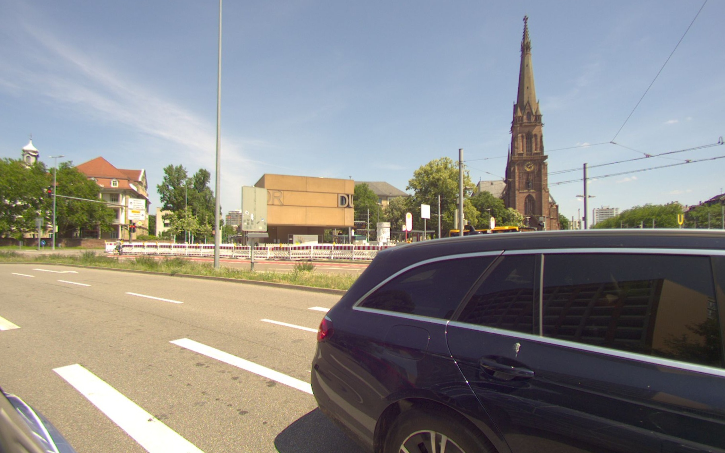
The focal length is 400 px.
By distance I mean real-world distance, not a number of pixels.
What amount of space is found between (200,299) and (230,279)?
3.94 meters

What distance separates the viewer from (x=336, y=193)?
40074mm

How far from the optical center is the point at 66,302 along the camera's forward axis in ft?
31.0

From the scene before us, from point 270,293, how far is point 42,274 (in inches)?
556

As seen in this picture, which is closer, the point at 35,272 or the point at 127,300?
the point at 127,300

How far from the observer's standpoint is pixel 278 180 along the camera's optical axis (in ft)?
124

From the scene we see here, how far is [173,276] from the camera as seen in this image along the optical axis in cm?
1524

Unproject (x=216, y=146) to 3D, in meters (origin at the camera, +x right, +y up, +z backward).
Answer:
(-5.99, 3.18, -16.09)

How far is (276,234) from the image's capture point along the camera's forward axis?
4111cm

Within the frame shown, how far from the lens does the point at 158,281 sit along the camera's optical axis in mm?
14010

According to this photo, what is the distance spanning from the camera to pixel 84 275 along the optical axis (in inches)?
664

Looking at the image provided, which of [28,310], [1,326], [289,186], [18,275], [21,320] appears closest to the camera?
[1,326]

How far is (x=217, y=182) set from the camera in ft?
52.7

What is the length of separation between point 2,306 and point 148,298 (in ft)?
10.4

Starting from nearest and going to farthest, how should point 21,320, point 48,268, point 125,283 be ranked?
point 21,320 < point 125,283 < point 48,268

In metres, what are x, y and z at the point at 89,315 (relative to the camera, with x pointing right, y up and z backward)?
(-5.39, -1.70, -7.68)

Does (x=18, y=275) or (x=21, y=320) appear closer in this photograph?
(x=21, y=320)

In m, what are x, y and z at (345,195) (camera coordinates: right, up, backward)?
(-1.88, 3.06, -40.52)

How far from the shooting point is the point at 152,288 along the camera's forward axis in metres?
11.8

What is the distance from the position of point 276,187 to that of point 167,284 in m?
25.5

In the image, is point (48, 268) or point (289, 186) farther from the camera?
point (289, 186)

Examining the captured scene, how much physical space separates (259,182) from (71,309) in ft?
107

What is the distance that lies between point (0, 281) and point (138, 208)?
32.4m
